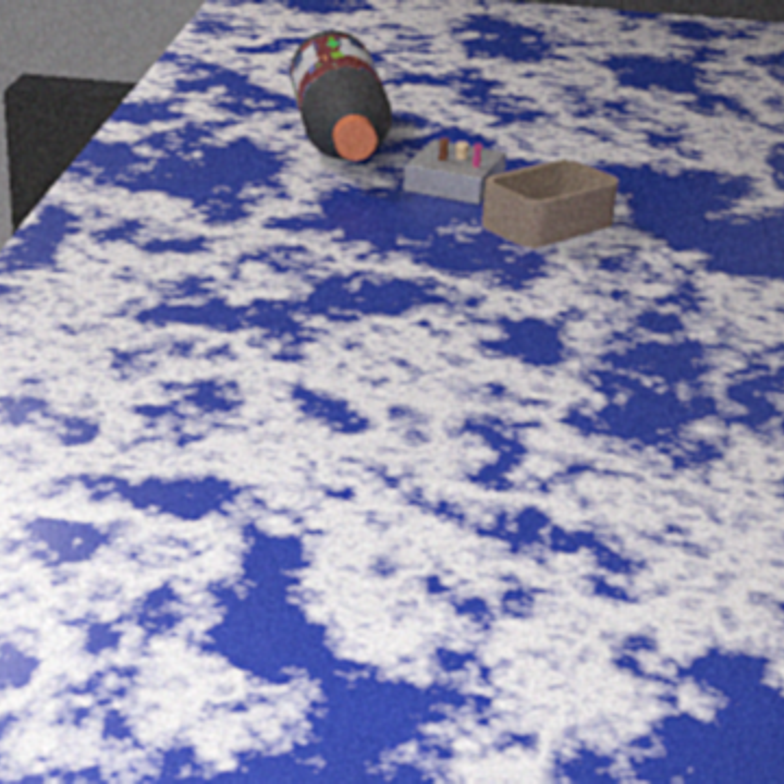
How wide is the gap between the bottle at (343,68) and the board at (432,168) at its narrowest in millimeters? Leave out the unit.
27

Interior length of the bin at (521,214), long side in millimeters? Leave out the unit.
78

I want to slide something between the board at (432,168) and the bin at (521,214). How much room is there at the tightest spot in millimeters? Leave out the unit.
27

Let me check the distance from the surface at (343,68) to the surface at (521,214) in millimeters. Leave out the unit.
213

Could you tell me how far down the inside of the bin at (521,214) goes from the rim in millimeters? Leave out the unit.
28

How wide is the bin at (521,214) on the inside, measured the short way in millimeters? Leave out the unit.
48

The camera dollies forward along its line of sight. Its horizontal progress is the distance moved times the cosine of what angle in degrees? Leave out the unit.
28

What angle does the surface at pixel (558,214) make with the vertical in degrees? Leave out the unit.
0

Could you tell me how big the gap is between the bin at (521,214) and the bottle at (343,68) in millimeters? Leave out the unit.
100

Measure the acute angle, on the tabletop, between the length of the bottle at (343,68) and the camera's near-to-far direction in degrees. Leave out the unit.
10

